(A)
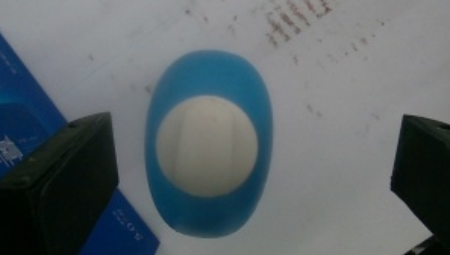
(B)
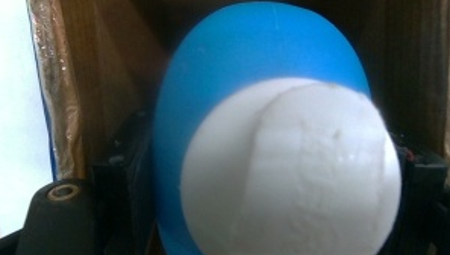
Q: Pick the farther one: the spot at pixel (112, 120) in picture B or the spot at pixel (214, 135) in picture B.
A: the spot at pixel (112, 120) in picture B
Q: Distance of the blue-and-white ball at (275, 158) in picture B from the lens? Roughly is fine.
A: 6 cm
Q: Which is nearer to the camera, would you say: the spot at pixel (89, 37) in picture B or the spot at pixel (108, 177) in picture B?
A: the spot at pixel (108, 177) in picture B
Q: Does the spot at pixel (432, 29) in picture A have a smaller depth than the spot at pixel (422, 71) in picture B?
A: no
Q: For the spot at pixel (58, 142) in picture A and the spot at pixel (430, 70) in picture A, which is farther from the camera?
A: the spot at pixel (430, 70) in picture A
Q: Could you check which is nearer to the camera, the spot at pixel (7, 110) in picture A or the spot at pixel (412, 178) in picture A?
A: the spot at pixel (412, 178) in picture A
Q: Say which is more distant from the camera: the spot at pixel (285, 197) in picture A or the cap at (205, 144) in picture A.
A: the spot at pixel (285, 197) in picture A
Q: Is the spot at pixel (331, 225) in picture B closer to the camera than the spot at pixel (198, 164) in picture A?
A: yes
